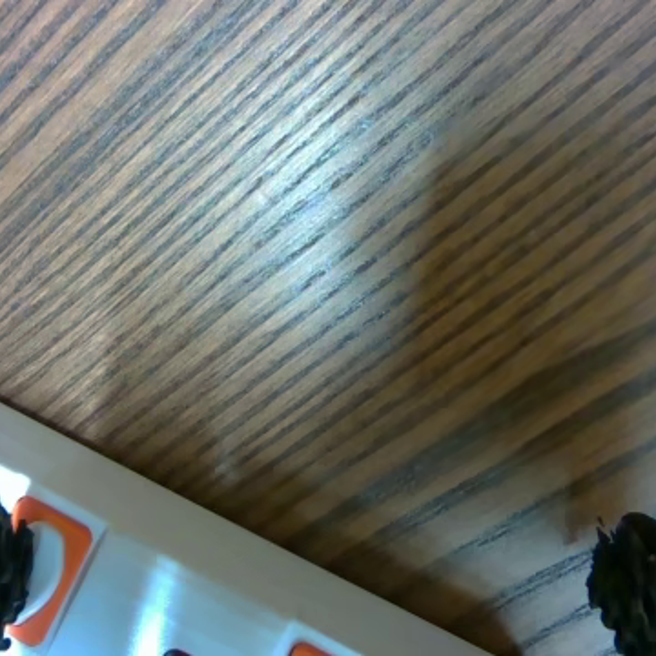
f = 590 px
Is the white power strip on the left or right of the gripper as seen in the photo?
With respect to the fingers, the white power strip is located on the left.
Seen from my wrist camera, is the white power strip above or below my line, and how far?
The up/down move of the end effector in its own frame that lines it up with the white power strip is 9 mm down.
